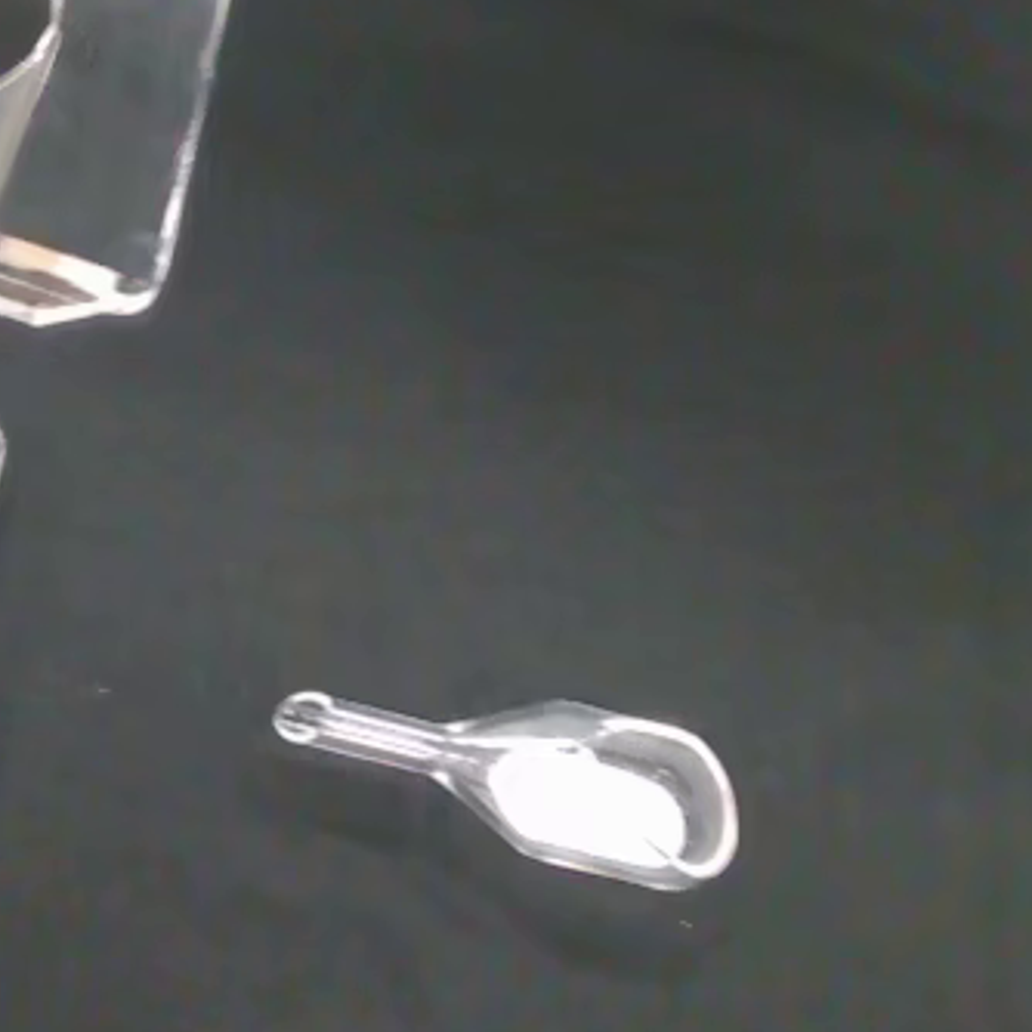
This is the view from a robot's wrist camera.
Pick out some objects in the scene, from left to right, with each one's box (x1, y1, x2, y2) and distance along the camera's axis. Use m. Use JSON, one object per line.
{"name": "clear plastic scoop", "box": [275, 692, 738, 893], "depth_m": 0.423}
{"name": "white powder", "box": [488, 745, 689, 868], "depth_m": 0.422}

